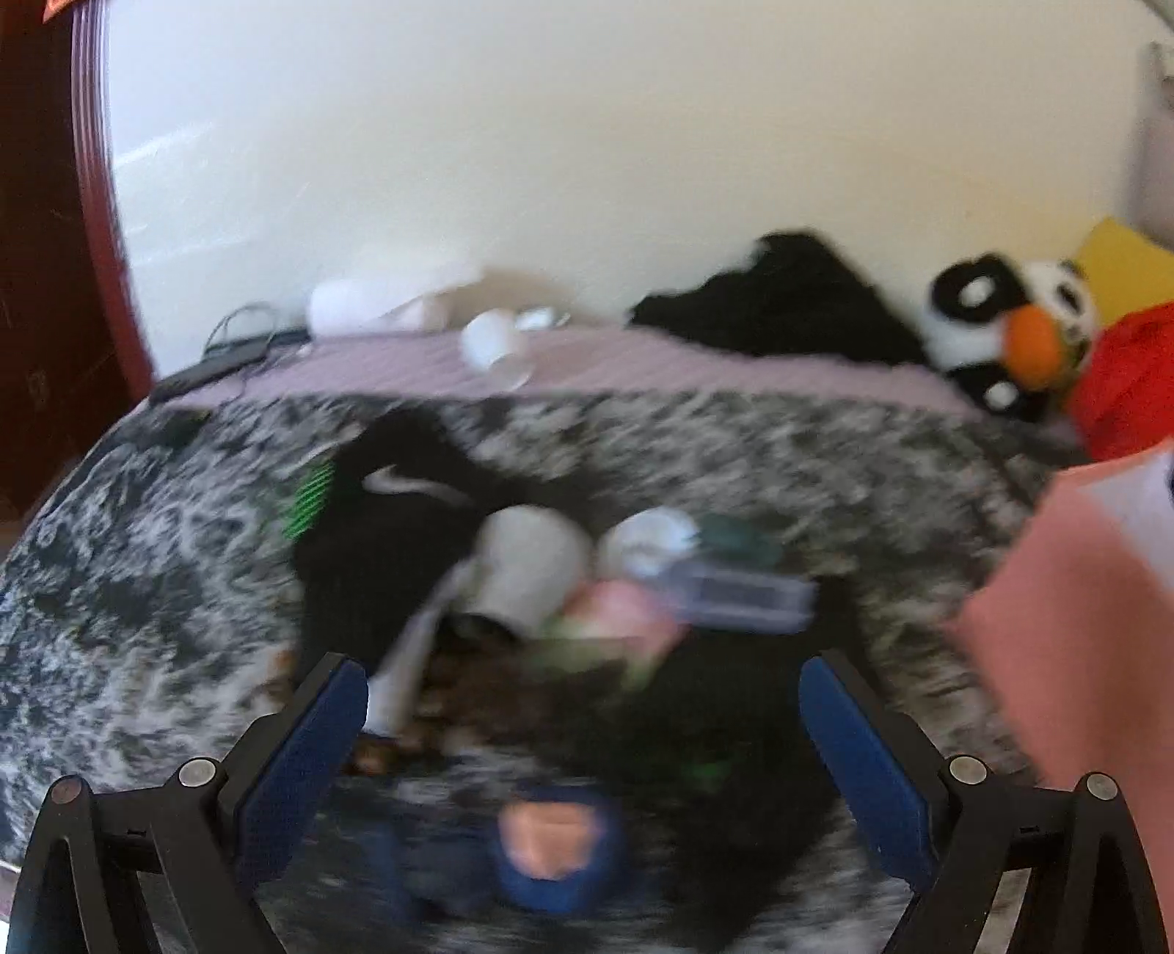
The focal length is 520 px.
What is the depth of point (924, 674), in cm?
23.9
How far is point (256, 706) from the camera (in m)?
0.210
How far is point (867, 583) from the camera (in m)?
0.292
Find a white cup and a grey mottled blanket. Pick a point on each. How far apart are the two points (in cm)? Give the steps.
White cup: pixel (495, 349), depth ≈ 43.6 cm
Grey mottled blanket: pixel (148, 597), depth ≈ 25.1 cm
Offset in the image plane ≈ 28.6 cm
Depth offset = 43.6 − 25.1 = 18.5 cm
Distance = √(offset in the image plane² + depth offset²) = √(28.6² + 18.5²) = 34.1 cm
